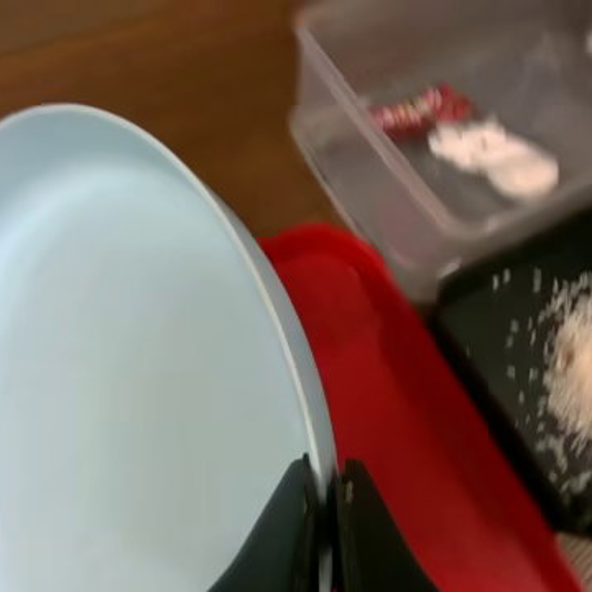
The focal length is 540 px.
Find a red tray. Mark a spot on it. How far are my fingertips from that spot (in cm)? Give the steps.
Where the fingertips would meet: at (326, 486), depth ≈ 9.5 cm
Red tray: at (405, 418), depth ≈ 33.9 cm
Forward = object depth − fingertip depth = 33.9 − 9.5 = 24.4 cm
Right of the fingertips ≈ 4.8 cm
Down from the fingertips ≈ 4.3 cm
Distance = √(forward² + right² + down²) = √(24.4² + 4.8² + 4.3²) = 25.2 cm
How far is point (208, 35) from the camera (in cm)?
44.4
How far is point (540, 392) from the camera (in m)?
0.363
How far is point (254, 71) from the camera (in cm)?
43.8
